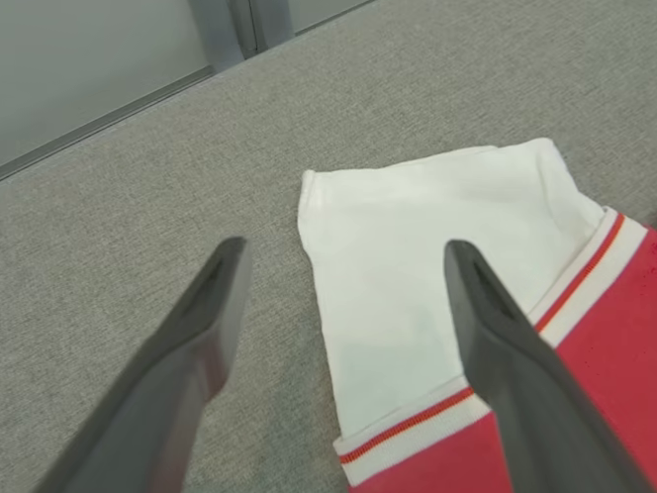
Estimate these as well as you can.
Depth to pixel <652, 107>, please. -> Roughly 9.9in
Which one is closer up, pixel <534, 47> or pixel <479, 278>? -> Pixel <479, 278>
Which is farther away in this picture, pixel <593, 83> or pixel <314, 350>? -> Pixel <593, 83>
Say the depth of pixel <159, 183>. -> Roughly 9.4in
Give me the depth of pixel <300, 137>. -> Roughly 9.8in
